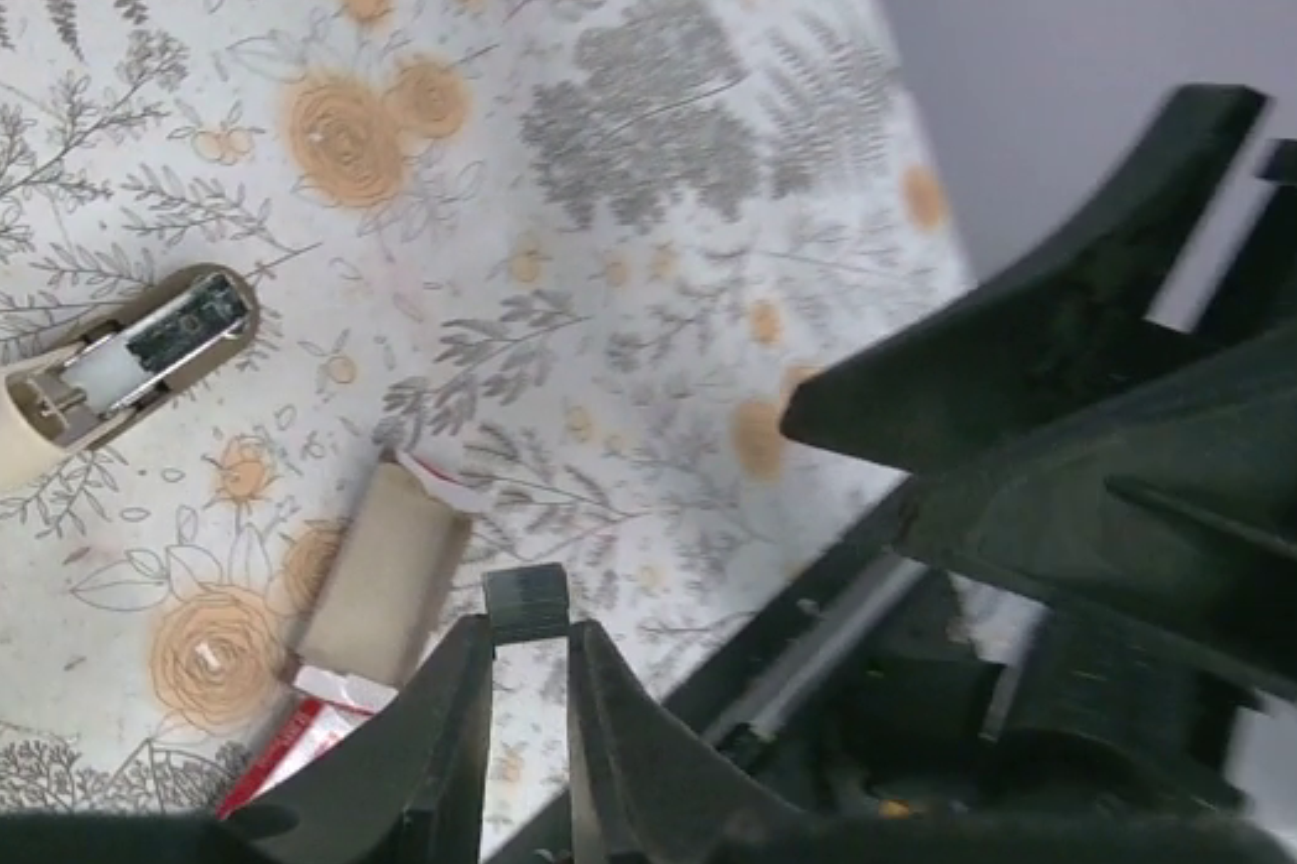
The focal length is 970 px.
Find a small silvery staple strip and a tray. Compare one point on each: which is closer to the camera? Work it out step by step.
Small silvery staple strip: pixel (525, 600), depth ~ 15.1 cm
Tray: pixel (97, 375), depth ~ 24.5 cm
Depths: 15.1 < 24.5
Answer: small silvery staple strip
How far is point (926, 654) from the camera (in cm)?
48.9
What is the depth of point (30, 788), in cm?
24.5
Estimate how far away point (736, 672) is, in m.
0.427
